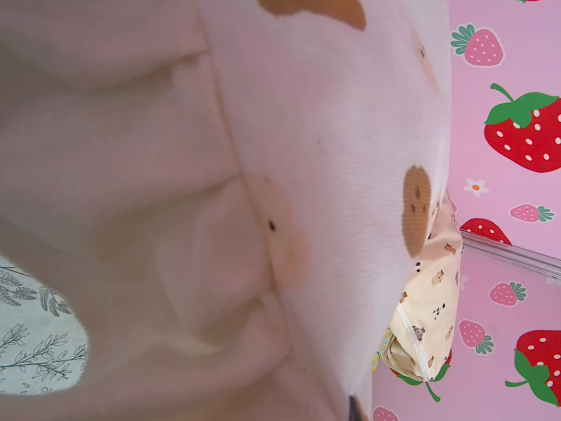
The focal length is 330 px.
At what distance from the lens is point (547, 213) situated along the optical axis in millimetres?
664

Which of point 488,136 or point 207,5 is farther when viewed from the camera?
point 488,136

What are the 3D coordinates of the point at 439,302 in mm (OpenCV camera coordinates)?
(290, 158, 549)

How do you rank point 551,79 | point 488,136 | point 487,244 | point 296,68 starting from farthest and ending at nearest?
1. point 487,244
2. point 488,136
3. point 551,79
4. point 296,68

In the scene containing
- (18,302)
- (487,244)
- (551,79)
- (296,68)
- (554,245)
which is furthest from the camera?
(487,244)

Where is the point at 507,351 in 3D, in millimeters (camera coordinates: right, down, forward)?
(563, 327, 714)

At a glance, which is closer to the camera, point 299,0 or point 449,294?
point 299,0

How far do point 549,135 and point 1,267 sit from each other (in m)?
0.763

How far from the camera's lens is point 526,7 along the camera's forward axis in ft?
1.437

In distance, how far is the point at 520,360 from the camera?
2.273 ft

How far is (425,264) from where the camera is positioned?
1.618 feet

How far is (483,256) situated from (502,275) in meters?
0.070

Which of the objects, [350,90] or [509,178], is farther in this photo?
[509,178]

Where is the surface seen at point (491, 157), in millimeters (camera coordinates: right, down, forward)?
(471, -110, 661)

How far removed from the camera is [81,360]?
0.905ft

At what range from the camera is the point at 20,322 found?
23.9 cm

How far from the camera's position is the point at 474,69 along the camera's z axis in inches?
21.72

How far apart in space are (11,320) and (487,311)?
916mm

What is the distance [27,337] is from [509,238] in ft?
3.182

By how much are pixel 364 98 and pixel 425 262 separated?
1.526 ft

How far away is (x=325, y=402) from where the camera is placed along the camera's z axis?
7.5 centimetres

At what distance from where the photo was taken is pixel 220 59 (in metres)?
0.093
